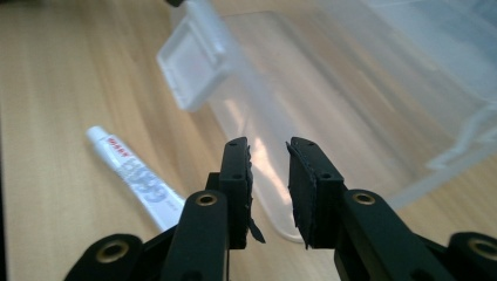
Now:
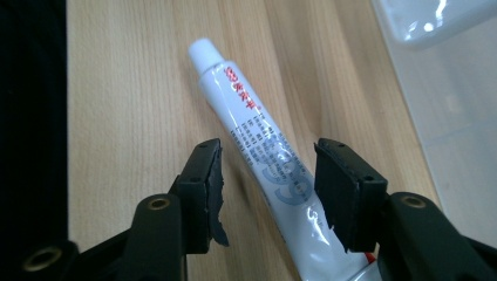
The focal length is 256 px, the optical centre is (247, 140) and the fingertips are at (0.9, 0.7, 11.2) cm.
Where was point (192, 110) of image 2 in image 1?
[94, 168]
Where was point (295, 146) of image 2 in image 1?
[163, 175]
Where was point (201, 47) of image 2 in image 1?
[94, 130]
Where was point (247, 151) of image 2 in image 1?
[126, 179]
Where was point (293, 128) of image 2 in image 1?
[160, 165]
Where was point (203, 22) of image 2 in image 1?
[97, 117]
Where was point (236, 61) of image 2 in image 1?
[120, 135]
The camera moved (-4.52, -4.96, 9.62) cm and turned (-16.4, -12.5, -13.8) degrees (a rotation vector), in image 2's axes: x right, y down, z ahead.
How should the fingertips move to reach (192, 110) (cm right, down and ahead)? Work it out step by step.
Same point in image 1: (94, 168)
Lens distortion: small
With the camera's turn undone = (94, 168) rotated by (16.4, 12.5, 13.8) degrees = (165, 67)
Shift in y = 67 - 110 = -43 px
Pixels from centre = 67 - 140 = -73 px
Depth = (focal length * move down - pixels from centre * move ahead) / shift = (256 * (-4.96) - (-73) * 9.62) / (-43) = (-1269.76 - (-702.26)) / (-43) = -567.5 / (-43) = 13.2 cm
Right of the camera = (x - centre x) * depth / focal length = (192 - 247) * 13.2 / 256 = -2.8 cm
Down from the camera = (y - centre y) * depth / focal length = (110 - 140) * 13.2 / 256 = -1.5 cm
Offset = (right, down, depth) - fingertips = (-2.8, -1.5, 13.2) - (0.9, 0.7, 11.2) = (-3.7, -2.2, 2.0) cm
Between the fingers? no
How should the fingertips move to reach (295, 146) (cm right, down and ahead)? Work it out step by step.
Same point in image 1: (163, 175)
Lens distortion: small
With the camera's turn undone = (163, 175) rotated by (16.4, 12.5, 13.8) degrees = (224, 88)
Shift in x = 224 - 295 = -71 px
Pixels from centre = 224 - 247 = -23 px
Depth = (focal length * move right - pixels from centre * move ahead) / shift = (256 * (-4.52) - (-23) * 9.62) / (-71) = (-1157.12 - (-221.26)) / (-71) = -935.86 / (-71) = 13.2 cm
Right of the camera = (x - centre x) * depth / focal length = (295 - 247) * 13.2 / 256 = 2.5 cm
Down from the camera = (y - centre y) * depth / focal length = (146 - 140) * 13.2 / 256 = 0.3 cm
Offset = (right, down, depth) - fingertips = (2.5, 0.3, 13.2) - (0.9, 0.7, 11.2) = (1.6, -0.4, 2.0) cm
Between the fingers? no
